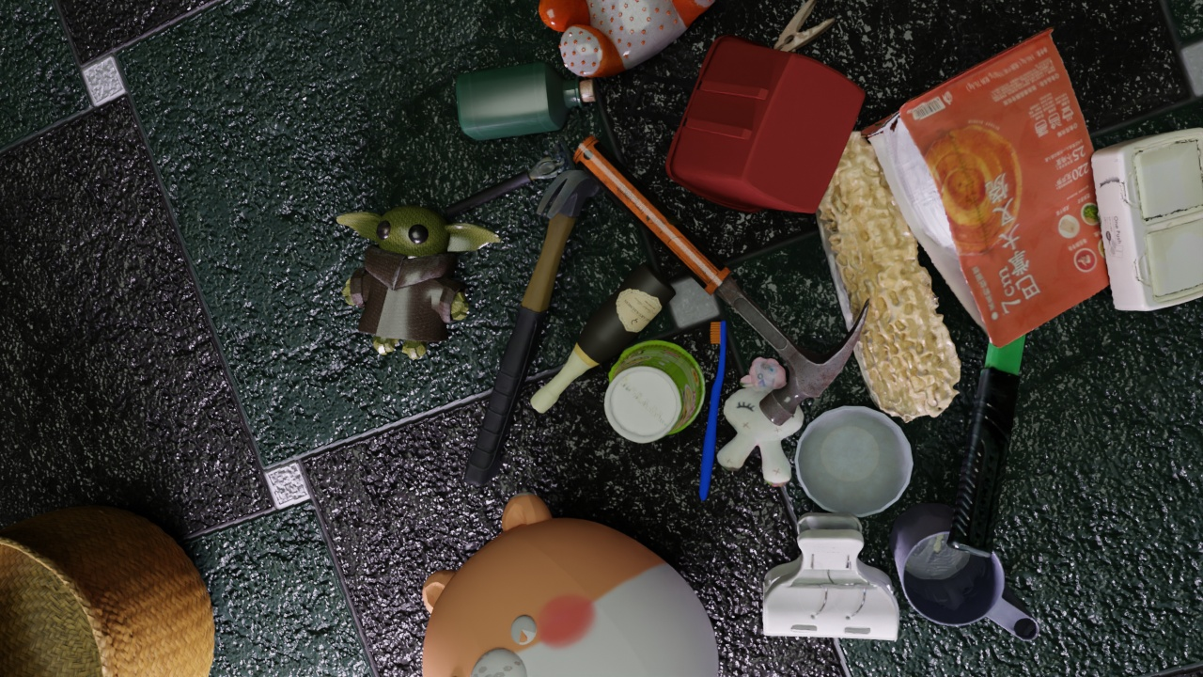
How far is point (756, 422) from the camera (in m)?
0.822
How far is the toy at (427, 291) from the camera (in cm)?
87.8
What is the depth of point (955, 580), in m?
0.742
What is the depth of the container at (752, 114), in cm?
79.4
